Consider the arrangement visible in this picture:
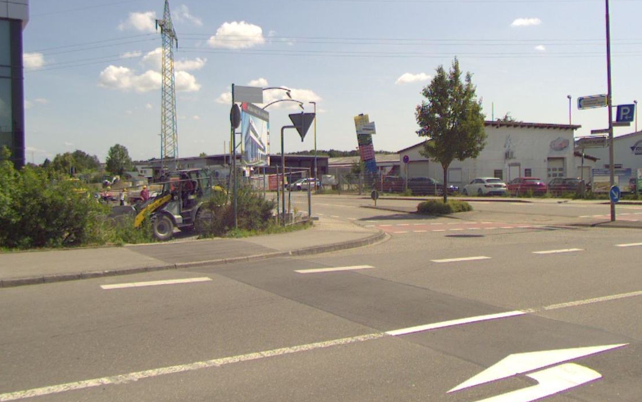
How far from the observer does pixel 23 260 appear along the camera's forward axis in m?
8.15

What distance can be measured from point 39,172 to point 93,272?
11.0 ft

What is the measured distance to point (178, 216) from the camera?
21.4 m

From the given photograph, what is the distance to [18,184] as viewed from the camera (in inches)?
397

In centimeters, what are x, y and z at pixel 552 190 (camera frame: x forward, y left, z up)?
(3740, -1486, 71)

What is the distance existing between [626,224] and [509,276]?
1235 cm

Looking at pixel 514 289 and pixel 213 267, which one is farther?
pixel 213 267

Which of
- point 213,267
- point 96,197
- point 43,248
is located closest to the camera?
point 213,267

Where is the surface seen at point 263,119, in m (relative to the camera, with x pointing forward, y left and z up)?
(20.55, 2.16, 2.89)

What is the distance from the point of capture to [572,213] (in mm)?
23374

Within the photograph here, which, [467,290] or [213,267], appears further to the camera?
[213,267]

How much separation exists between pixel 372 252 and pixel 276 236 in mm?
2812

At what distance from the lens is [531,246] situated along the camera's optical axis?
40.2 ft

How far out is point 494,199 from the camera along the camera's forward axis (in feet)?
110

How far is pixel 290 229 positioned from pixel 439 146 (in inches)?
569

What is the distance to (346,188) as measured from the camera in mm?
48447

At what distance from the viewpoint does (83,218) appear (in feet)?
33.8

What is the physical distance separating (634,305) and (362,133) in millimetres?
50598

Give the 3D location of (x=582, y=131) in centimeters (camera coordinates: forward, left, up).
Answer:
(2184, -986, 256)

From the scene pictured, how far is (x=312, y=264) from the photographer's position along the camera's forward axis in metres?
9.21

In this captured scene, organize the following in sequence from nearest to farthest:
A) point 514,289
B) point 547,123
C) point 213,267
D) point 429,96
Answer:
1. point 514,289
2. point 213,267
3. point 429,96
4. point 547,123

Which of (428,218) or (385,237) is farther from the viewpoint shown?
(428,218)

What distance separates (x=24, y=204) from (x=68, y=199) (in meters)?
0.87
